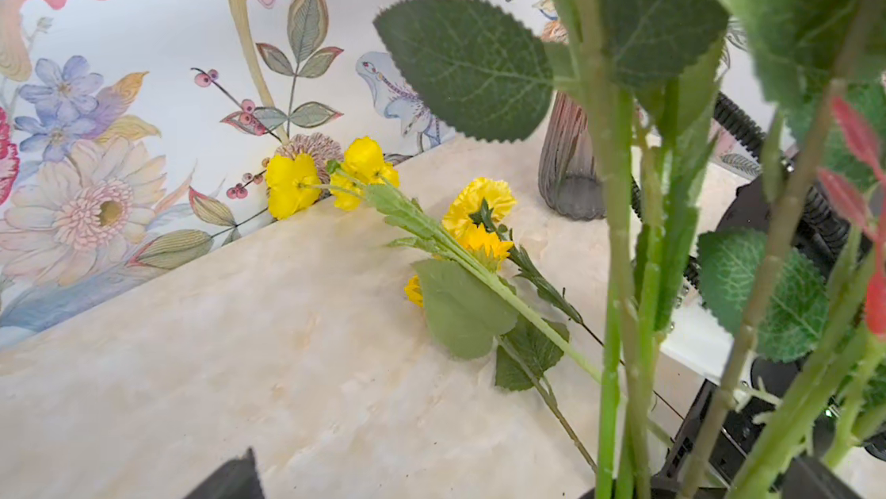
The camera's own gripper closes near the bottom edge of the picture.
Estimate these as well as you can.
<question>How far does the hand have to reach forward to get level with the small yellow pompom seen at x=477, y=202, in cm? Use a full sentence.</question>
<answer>Along the tool axis, the small yellow pompom seen at x=477, y=202 sits beyond the tool tip by 41.1 cm.</answer>
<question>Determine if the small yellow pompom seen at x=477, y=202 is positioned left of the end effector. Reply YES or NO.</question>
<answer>YES.</answer>
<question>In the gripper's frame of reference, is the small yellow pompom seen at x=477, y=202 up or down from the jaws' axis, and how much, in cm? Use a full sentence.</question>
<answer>For the arm to point straight at the small yellow pompom seen at x=477, y=202, its up/down shift in the gripper's own frame is 16.6 cm down.</answer>
